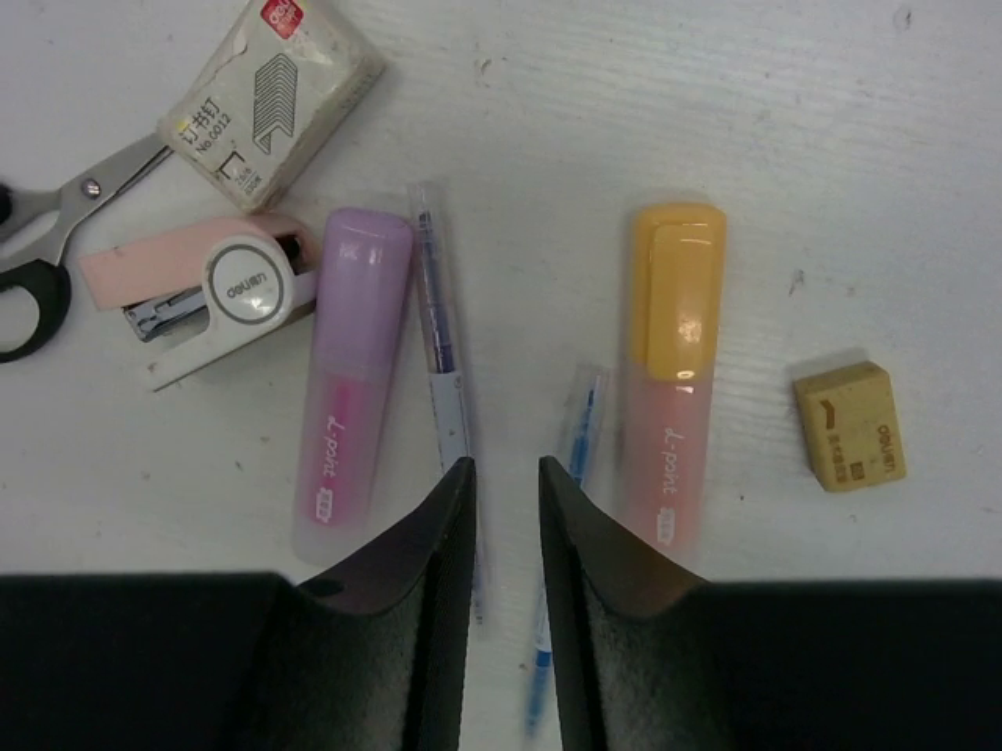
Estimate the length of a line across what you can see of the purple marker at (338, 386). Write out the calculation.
Physical size ≈ 2.4 cm
Opposite edges: (306, 383), (391, 392)
Apparent size = √((391 - 306)² + (392 - 383)²) = 85 px
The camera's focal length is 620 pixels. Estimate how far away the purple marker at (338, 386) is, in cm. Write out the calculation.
Distance = focal length × physical size / apparent size = 620 × 2.4 / 85 = 17.5 cm
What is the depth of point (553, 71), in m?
0.16
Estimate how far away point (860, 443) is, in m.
0.17
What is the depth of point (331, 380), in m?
0.18
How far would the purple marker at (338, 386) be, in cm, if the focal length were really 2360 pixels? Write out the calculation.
Distance = focal length × physical size / apparent size = 2360 × 2.4 / 85 = 66.6 cm
